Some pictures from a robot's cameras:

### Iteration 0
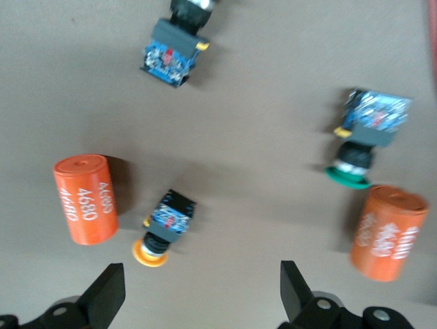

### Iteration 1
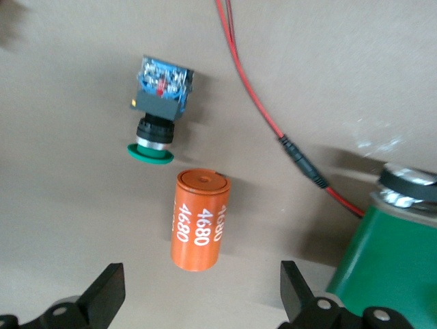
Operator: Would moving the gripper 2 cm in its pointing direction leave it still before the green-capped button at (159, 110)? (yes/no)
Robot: yes
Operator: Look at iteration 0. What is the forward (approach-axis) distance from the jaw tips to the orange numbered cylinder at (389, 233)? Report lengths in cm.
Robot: 6.5 cm
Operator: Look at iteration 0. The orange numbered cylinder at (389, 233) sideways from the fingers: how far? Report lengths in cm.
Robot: right: 15.7 cm
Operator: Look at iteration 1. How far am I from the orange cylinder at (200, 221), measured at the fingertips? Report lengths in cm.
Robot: 5.5 cm
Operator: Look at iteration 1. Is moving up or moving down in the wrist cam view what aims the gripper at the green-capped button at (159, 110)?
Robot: up
